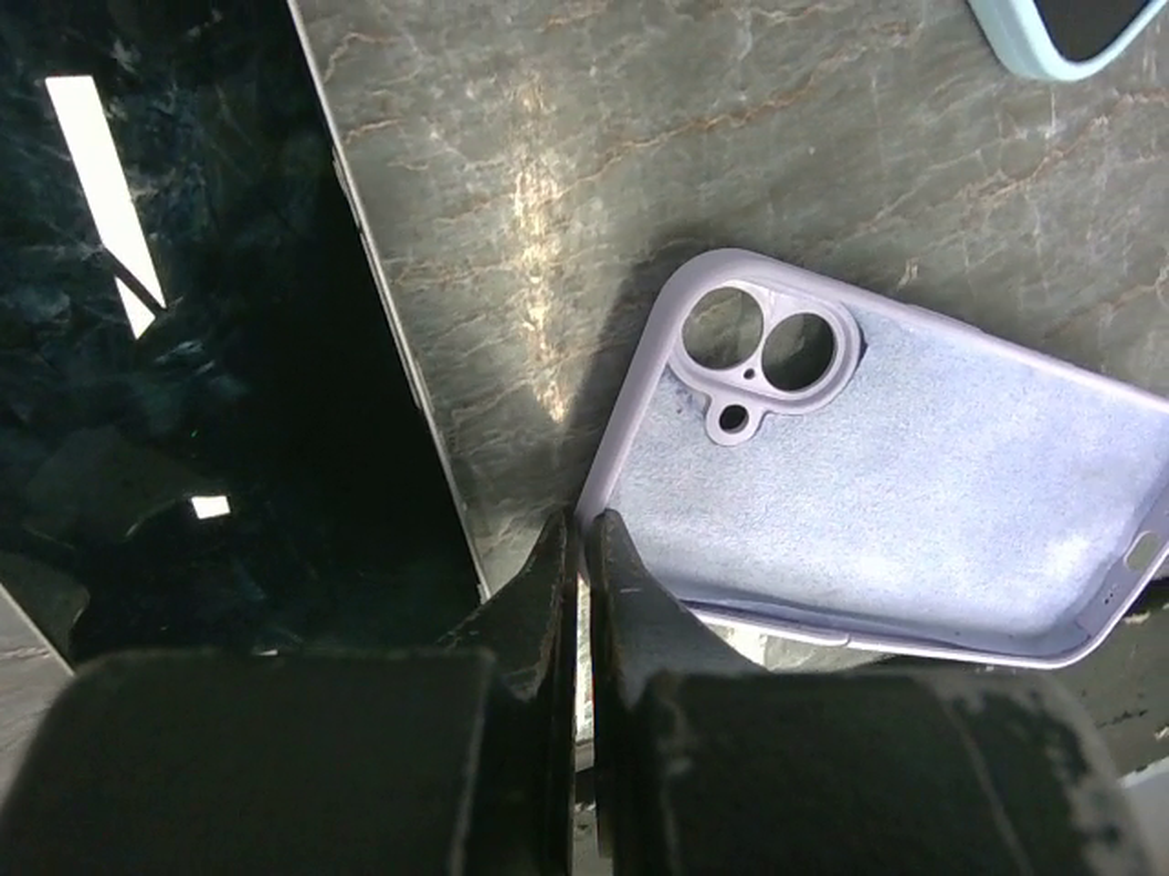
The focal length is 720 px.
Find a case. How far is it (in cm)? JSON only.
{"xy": [956, 497], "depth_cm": 17.8}
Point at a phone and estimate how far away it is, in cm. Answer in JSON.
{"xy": [1065, 41], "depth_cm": 12.7}
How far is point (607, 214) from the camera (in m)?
0.125
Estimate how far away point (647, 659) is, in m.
0.078
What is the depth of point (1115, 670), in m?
0.280
